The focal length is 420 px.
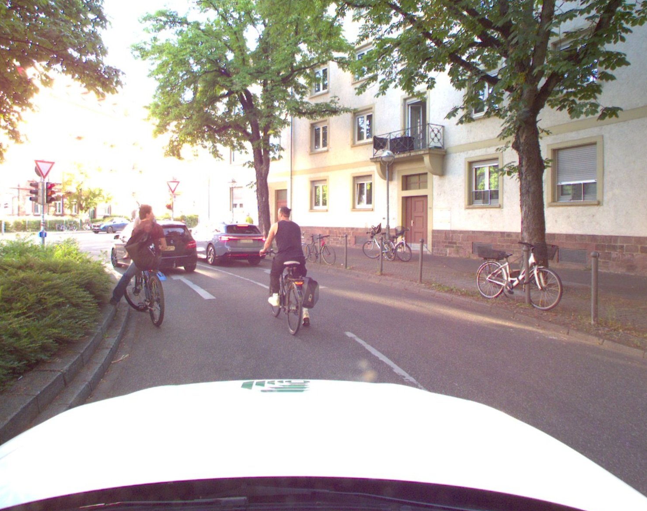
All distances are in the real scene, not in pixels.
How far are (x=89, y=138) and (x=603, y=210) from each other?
5595 centimetres

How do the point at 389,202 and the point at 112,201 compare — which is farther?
the point at 112,201

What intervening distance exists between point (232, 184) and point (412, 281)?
15145mm

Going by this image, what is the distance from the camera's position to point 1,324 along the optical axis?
11.1ft

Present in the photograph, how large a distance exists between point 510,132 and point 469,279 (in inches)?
139

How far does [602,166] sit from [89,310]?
40.8ft

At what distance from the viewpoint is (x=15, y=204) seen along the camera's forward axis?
40681 millimetres

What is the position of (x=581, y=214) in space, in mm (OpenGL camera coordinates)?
(6846, 1142, -12372)

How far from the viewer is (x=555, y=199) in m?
13.1

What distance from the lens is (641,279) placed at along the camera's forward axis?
10.6 metres

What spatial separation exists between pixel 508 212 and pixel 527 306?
7333 millimetres

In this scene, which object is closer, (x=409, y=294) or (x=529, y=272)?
(x=529, y=272)

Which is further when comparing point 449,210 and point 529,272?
point 449,210

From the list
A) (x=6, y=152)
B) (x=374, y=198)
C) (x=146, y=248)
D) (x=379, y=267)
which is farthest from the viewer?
(x=374, y=198)

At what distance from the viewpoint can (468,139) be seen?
15454 mm

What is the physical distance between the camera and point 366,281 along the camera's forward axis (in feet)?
35.9

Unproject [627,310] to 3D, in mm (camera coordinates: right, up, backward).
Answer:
(4738, -812, -7501)

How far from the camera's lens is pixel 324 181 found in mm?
22031

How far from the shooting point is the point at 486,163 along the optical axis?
595 inches

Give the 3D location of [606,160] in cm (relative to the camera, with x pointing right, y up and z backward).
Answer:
(714, 246, -1170)

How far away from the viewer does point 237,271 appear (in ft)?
41.5

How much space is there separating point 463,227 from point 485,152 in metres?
2.71

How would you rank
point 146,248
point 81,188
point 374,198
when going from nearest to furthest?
point 146,248 < point 374,198 < point 81,188
